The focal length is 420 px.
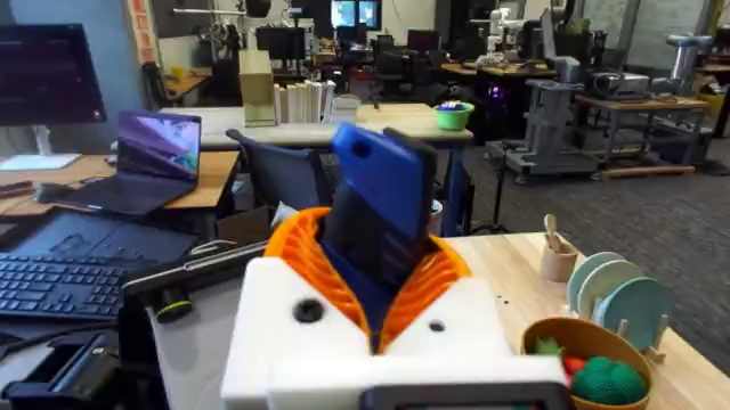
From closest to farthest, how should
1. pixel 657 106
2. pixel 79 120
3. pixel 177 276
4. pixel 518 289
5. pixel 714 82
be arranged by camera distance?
pixel 177 276 < pixel 518 289 < pixel 79 120 < pixel 657 106 < pixel 714 82

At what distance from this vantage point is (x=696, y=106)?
4008mm

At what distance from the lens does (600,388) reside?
0.44 meters

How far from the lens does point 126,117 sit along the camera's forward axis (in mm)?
1500

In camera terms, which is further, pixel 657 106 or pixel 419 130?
pixel 657 106

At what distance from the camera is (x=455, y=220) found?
240.9 centimetres

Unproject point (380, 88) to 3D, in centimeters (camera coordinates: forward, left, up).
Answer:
(459.4, -11.1, 121.8)

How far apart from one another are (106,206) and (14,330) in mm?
667

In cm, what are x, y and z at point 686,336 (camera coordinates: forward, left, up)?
(200.8, -152.2, -66.7)

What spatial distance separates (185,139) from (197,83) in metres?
3.00

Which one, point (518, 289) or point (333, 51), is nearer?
point (518, 289)

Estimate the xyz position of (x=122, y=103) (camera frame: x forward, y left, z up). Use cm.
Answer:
(268.5, 159.5, 61.8)

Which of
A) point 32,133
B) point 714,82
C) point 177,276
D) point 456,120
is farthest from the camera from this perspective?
point 714,82

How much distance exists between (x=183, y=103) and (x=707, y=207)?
469.2 cm

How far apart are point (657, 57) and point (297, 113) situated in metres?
4.91

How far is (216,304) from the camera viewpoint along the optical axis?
0.872 ft

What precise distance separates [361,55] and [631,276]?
16.072 feet

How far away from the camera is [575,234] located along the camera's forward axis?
9.907 ft

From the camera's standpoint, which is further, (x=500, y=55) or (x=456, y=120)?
(x=500, y=55)

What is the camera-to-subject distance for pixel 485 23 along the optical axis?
17.450 ft

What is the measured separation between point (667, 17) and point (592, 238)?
3616mm

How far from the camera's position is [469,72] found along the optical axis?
4611mm

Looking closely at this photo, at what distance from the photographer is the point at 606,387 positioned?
0.44 m
